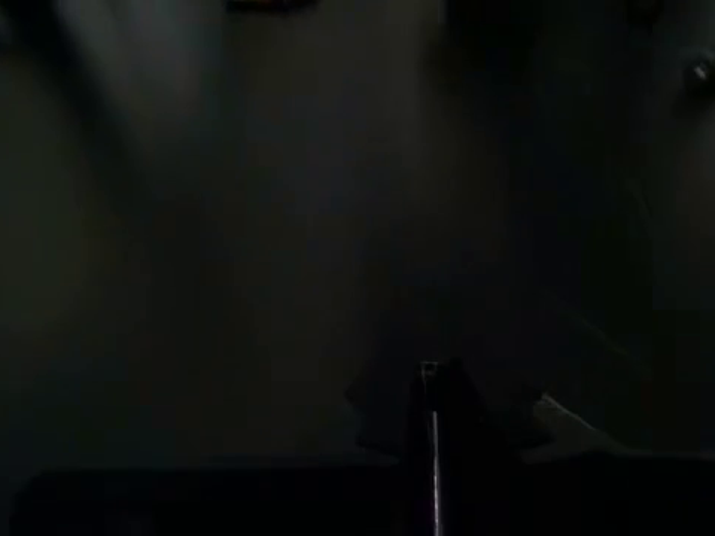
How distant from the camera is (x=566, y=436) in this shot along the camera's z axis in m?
0.061

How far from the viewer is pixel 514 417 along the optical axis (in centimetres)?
6.8

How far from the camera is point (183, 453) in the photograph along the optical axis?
0.113 meters

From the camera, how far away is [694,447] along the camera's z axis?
9.3cm

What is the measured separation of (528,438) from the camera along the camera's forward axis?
0.061 metres

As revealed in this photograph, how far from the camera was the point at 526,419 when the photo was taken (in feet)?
0.220
